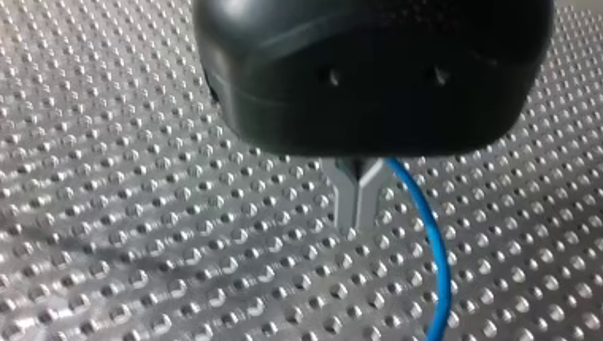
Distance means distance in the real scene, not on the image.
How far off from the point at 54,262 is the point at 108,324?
46 mm

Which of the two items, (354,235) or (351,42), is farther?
(354,235)

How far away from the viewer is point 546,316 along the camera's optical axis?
254 mm

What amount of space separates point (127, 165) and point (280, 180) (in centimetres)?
9.2

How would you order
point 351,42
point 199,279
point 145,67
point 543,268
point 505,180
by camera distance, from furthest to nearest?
point 145,67 > point 505,180 > point 543,268 > point 199,279 > point 351,42

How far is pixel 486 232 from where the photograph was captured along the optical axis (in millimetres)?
292

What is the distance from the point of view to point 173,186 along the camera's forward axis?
0.288 meters

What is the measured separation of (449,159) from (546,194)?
6.8 centimetres

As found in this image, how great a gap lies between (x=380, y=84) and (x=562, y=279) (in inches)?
9.66

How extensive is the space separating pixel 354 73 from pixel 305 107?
0.012 metres

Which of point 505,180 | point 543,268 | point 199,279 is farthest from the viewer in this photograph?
point 505,180

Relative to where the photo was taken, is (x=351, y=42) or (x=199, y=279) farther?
(x=199, y=279)

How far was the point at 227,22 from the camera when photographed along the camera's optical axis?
8.4cm

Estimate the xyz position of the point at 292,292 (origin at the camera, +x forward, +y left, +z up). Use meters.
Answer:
(0.246, 0.004, -0.063)

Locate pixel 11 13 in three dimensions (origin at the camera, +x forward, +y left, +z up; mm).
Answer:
(395, 230, 125)

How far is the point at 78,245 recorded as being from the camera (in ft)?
0.827

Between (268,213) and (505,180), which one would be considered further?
(505,180)

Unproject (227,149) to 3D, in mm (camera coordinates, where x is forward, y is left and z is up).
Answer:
(315, 48, 13)

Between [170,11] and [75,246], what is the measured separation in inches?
9.82

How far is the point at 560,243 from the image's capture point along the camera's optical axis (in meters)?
0.294

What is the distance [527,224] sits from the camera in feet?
0.986

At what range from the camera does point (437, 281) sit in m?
0.259

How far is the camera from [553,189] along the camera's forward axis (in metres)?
0.328
